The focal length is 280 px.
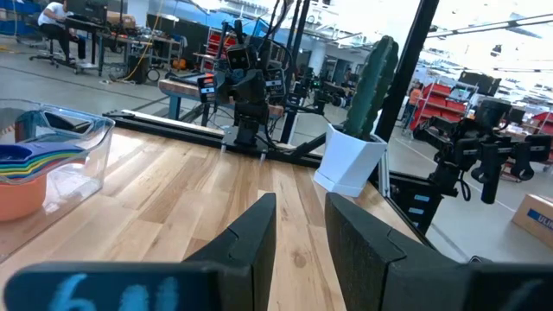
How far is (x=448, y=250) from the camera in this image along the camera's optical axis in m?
2.501

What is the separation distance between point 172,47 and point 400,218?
478.1cm

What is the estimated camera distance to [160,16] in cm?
434.5

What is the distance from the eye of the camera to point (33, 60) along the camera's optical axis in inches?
191.07

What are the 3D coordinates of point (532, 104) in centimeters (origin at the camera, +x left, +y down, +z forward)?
(-404.4, -84.2, 440.0)

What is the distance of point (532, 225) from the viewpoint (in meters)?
3.425

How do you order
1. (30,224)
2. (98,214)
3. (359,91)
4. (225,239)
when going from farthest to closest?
(359,91)
(98,214)
(30,224)
(225,239)

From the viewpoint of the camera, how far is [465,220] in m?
3.225

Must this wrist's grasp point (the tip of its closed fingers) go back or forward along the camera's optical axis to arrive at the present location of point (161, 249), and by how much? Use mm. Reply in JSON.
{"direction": "forward", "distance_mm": 241}

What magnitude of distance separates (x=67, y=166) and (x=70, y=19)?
518.8 cm

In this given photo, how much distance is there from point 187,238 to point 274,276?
0.128 meters

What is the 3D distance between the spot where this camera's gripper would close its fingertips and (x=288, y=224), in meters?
0.382

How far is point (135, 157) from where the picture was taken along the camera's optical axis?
0.584 metres

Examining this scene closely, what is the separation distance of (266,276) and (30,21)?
6215 mm

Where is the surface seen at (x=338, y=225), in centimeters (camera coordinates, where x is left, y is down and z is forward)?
(-1.9, 2.2, 8.9)

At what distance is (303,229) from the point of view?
47.3 cm

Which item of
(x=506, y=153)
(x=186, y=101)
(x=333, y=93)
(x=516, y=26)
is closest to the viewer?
(x=506, y=153)

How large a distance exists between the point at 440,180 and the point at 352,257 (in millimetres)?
873

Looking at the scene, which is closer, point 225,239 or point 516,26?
point 225,239

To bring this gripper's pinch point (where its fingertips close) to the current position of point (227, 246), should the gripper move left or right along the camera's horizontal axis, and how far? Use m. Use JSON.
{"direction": "left", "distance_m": 0.022}

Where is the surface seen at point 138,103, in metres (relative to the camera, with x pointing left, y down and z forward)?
(1.924, -0.754, 3.836)

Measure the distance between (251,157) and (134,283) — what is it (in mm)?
720

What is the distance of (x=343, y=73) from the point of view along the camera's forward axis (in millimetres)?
4470

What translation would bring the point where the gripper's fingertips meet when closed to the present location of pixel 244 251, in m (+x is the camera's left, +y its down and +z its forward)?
(0.018, 0.002, -0.047)

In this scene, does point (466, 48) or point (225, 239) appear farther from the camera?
point (466, 48)

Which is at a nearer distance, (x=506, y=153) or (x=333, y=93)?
(x=506, y=153)

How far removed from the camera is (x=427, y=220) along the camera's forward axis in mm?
850
